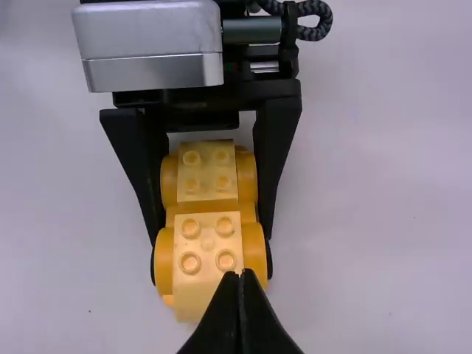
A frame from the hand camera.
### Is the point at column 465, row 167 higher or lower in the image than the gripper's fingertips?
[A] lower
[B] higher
[B]

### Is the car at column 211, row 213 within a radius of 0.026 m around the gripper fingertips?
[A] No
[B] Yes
[A]

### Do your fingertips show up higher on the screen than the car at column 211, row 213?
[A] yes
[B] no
[B]

